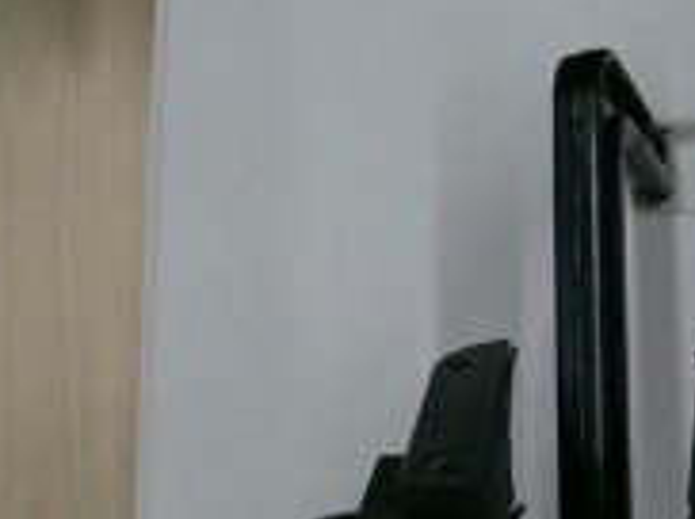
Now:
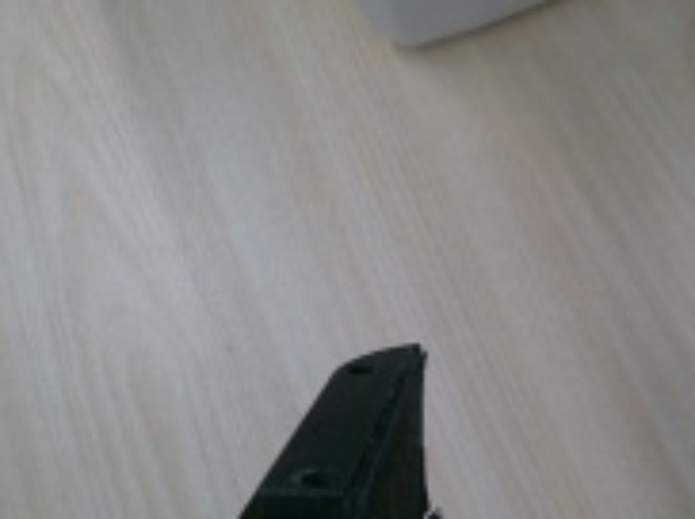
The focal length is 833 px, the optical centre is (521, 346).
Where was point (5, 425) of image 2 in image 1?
out of view
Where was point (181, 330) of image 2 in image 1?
out of view
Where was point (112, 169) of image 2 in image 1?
out of view
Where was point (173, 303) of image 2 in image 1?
out of view
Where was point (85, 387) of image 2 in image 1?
out of view
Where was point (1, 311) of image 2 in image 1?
out of view
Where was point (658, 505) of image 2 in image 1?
out of view
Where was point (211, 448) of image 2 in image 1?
out of view
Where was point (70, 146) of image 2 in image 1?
out of view
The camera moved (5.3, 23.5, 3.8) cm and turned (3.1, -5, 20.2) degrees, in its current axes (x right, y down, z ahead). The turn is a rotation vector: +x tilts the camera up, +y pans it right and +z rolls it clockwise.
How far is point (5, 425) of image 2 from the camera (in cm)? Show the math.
Match in image 1: out of view, so can't triangulate
Depth by eye ≈ 22.3 cm
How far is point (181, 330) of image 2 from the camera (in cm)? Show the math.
Match in image 1: out of view, so can't triangulate
Depth by eye ≈ 22.3 cm
